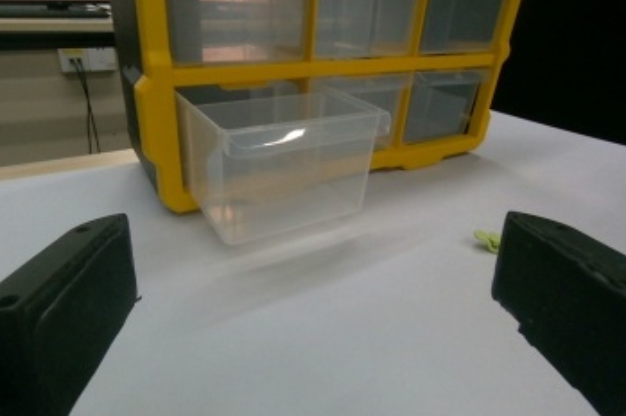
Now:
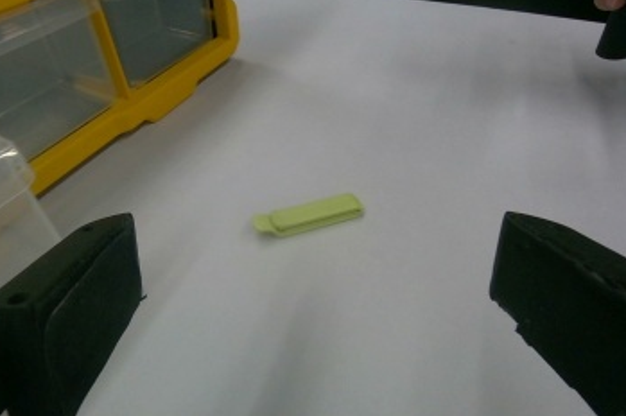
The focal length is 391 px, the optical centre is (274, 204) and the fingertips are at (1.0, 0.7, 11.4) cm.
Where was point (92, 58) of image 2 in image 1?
[391, 116]
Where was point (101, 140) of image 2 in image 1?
[372, 165]
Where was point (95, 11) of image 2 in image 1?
[407, 88]
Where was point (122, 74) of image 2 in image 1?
[402, 131]
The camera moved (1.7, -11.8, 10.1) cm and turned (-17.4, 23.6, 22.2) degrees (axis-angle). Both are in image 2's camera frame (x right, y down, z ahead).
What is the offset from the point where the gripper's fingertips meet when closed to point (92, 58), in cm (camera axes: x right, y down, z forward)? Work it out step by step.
Match in image 1: (391, 116)
Lens distortion: small
With the camera's turn undone = (391, 116) rotated by (17.4, -23.6, -22.2) degrees = (162, -29)
Disparity in y = -29 − 58 = -87 px
Pixels from centre = -29 − 204 = -233 px
Depth = (focal length × move down − pixels from centre × move ahead) ÷ disparity = (391 × (-11.8) − (-233) × 10.1) ÷ (-87) = (-4613.8 − (-2353.3)) ÷ (-87) = -2260.5 ÷ (-87) = 26.0 cm
Right of the camera = (x − centre x) × depth ÷ focal length = (92 − 274) × 26.0 ÷ 391 = -12.1 cm
Down from the camera = (y − centre y) × depth ÷ focal length = (58 − 204) × 26.0 ÷ 391 = -9.7 cm
From the fingertips = (right, down, depth) − fingertips = (-12.1, -9.7, 26.0) − (1.0, 0.7, 11.4) = (-13.1, -10.4, 14.6) cm
If I closed now, would that point be between the fingertips? no
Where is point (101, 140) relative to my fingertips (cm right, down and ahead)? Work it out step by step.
Match in image 1: (372, 165)
Lens distortion: small
With the camera's turn undone = (372, 165) rotated by (17.4, -23.6, -22.2) degrees = (164, 34)
Disparity in y = 34 − 140 = -106 px
Pixels from centre = 34 − 204 = -170 px
Depth = (focal length × move down − pixels from centre × move ahead) ÷ disparity = (391 × (-11.8) − (-170) × 10.1) ÷ (-106) = (-4613.8 − (-1717)) ÷ (-106) = -2896.8 ÷ (-106) = 27.3 cm
Right of the camera = (x − centre x) × depth ÷ focal length = (101 − 274) × 27.3 ÷ 391 = -12.1 cm
Down from the camera = (y − centre y) × depth ÷ focal length = (140 − 204) × 27.3 ÷ 391 = -4.5 cm
From the fingertips = (right, down, depth) − fingertips = (-12.1, -4.5, 27.3) − (1.0, 0.7, 11.4) = (-13.1, -5.2, 15.9) cm
If I closed now, would that point be between the fingertips? no
